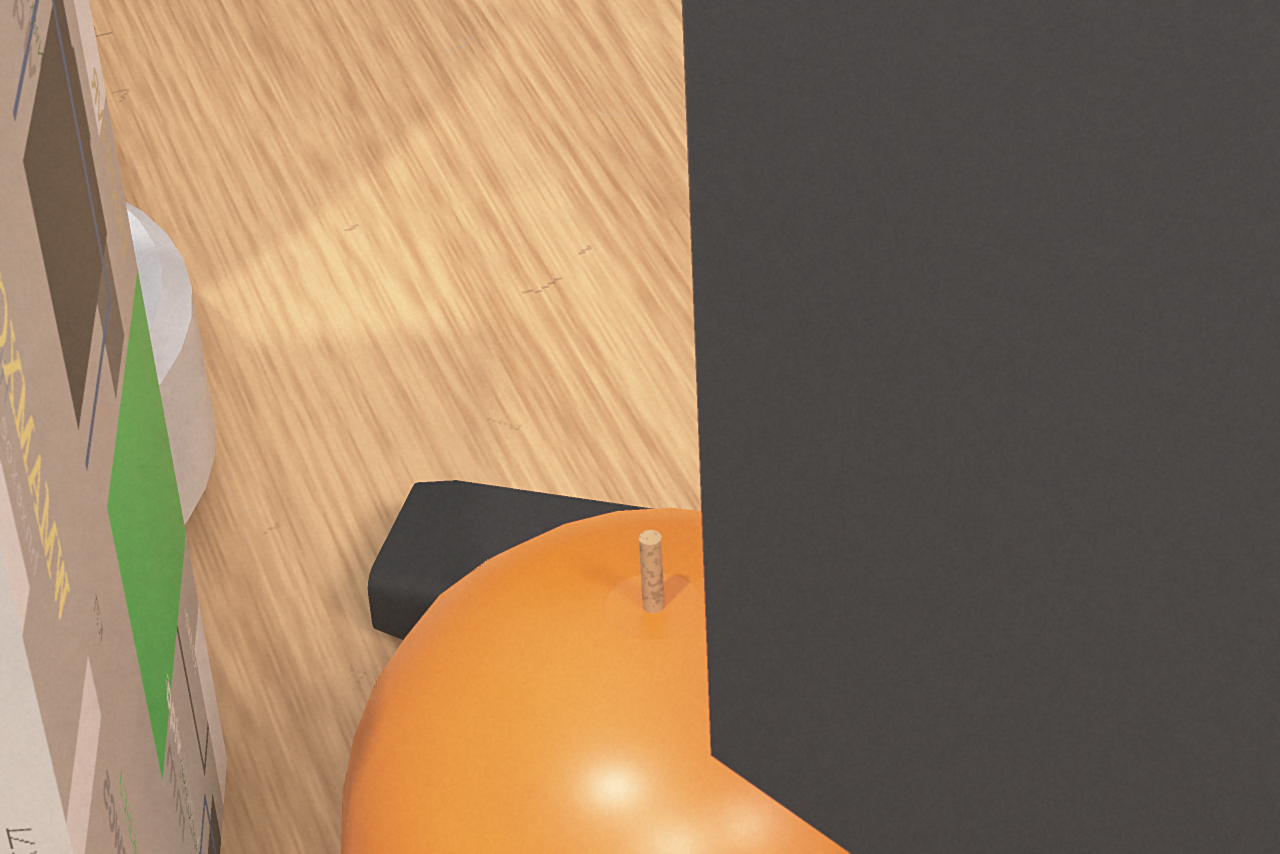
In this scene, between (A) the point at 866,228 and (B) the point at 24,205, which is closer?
(A) the point at 866,228

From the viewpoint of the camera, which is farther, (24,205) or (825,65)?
(24,205)

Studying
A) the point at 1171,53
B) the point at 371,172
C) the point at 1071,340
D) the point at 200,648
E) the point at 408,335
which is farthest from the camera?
the point at 371,172

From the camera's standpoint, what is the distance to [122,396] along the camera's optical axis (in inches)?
13.63

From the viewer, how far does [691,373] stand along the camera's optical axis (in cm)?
48.4

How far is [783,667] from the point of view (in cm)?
25.9

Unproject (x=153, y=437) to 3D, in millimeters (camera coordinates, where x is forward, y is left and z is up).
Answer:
(369, 60, -1)

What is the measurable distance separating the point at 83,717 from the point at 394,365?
7.41 inches

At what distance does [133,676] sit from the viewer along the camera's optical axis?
340mm

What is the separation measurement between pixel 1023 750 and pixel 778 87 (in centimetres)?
5.8

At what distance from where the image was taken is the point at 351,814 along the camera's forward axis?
34.5 cm

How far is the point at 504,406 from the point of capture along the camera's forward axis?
1.572ft

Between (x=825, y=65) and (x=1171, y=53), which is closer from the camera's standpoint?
(x=1171, y=53)

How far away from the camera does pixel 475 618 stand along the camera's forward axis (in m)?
0.341

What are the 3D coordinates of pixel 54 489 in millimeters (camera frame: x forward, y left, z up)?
(298, 59, -6)

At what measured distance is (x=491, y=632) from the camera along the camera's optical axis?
0.337m

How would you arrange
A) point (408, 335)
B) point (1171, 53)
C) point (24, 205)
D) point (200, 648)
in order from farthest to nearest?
point (408, 335) → point (200, 648) → point (24, 205) → point (1171, 53)

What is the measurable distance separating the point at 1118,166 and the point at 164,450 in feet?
0.663

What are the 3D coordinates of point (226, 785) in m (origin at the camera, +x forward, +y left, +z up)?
(0.415, 0.058, -0.050)

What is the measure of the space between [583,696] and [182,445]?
0.458 ft

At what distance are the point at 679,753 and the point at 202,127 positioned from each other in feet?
0.844

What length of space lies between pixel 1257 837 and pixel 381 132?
34.6cm

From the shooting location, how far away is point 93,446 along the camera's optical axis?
32.3 cm
